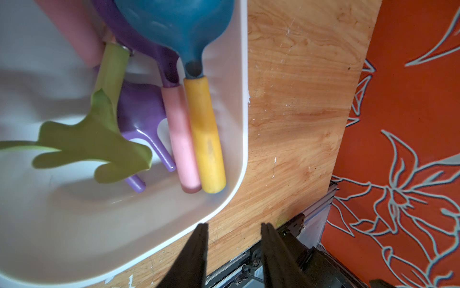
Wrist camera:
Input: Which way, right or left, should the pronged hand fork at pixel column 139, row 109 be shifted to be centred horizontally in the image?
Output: Right.
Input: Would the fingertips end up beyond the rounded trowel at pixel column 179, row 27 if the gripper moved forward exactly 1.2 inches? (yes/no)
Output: No.
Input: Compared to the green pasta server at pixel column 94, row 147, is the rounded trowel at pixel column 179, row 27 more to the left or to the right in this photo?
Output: Right.
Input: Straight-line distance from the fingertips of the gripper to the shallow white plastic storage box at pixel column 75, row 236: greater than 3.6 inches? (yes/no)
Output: Yes.
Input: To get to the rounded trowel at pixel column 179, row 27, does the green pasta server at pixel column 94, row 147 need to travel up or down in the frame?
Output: Up.
